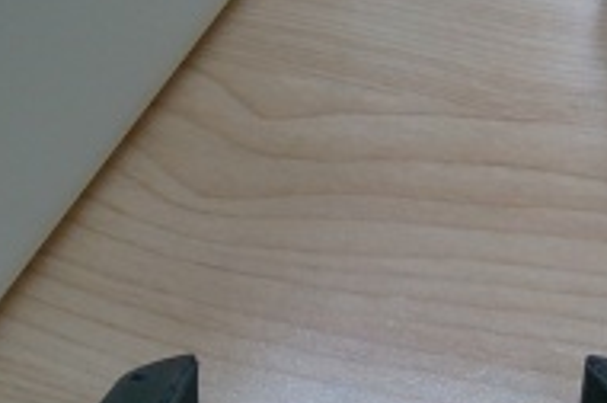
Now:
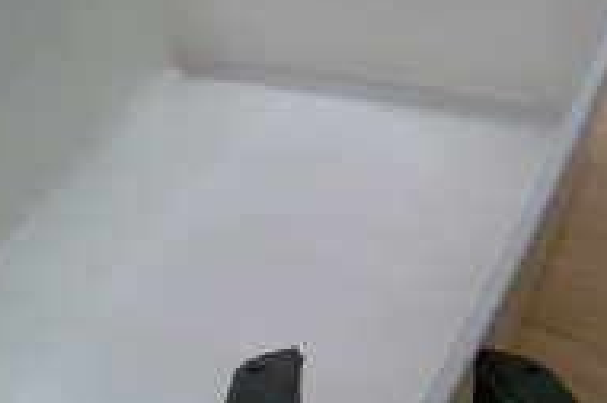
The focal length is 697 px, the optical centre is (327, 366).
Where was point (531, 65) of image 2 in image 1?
out of view
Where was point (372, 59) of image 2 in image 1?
out of view
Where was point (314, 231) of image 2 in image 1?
out of view
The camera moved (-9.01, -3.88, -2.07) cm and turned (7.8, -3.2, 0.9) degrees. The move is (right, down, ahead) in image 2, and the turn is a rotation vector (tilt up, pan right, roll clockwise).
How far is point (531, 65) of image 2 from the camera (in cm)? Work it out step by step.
Same point in image 1: out of view, so can't triangulate
Depth: about 24.1 cm
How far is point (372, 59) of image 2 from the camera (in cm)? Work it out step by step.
Same point in image 1: out of view, so can't triangulate
Depth: about 26.5 cm
